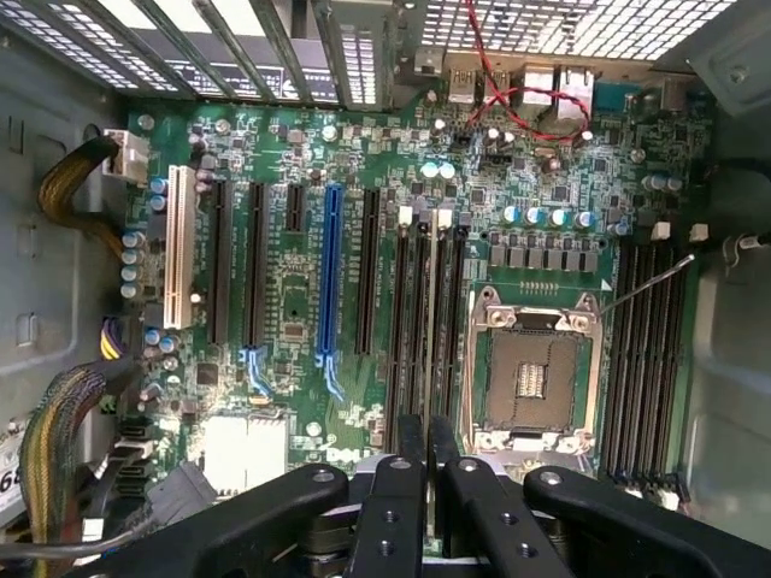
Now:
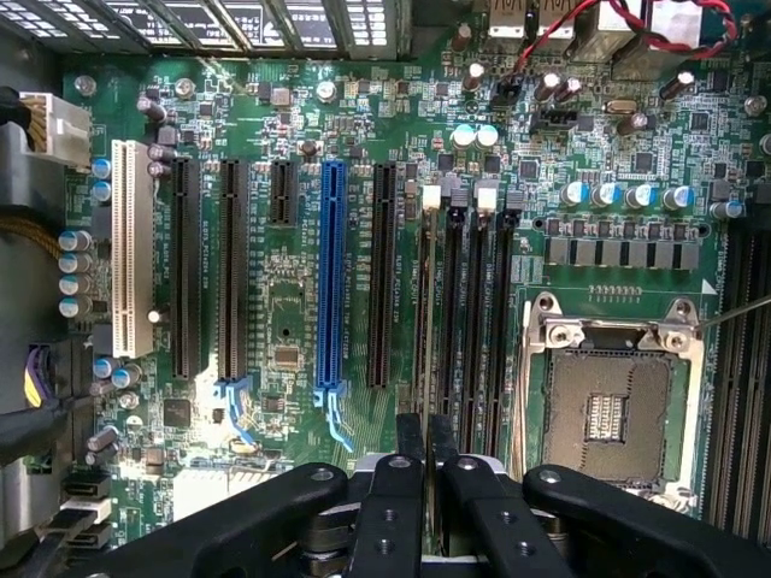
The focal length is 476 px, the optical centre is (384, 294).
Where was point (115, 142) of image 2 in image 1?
[171, 167]
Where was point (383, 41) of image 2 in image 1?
[373, 98]
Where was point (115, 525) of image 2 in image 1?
[155, 462]
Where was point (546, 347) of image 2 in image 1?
[488, 327]
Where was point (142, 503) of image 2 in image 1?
[177, 444]
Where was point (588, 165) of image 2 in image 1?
[521, 194]
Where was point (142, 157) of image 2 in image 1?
[191, 178]
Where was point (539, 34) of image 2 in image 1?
[484, 101]
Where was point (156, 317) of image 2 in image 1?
[197, 298]
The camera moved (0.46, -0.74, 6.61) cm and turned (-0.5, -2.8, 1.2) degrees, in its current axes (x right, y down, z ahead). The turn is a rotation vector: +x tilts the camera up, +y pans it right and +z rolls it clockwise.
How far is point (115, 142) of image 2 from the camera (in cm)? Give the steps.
Match in image 1: (171, 167)
Lens distortion: small
With the camera's turn undone = (171, 167) rotated by (0.5, 2.8, -1.2) degrees = (195, 169)
Shift in x = 195 - 115 = 80 px
Pixels from centre = 195 - 384 = -189 px
Depth = (focal length * move right - pixels from centre * move ahead) / shift = (476 * 0.46 - (-189) * 6.61) / 80 = (218.96 - (-1249.29)) / 80 = 1468.25 / 80 = 18.4 cm
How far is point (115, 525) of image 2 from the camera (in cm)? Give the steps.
Match in image 1: (155, 462)
Lens distortion: small
With the camera's turn undone = (155, 462) rotated by (0.5, 2.8, -1.2) degrees = (187, 458)
Shift in x = 187 - 115 = 72 px
Pixels from centre = 187 - 384 = -197 px
Depth = (focal length * move right - pixels from centre * move ahead) / shift = (476 * 0.46 - (-197) * 6.61) / 72 = (218.96 - (-1302.17)) / 72 = 1521.13 / 72 = 21.1 cm
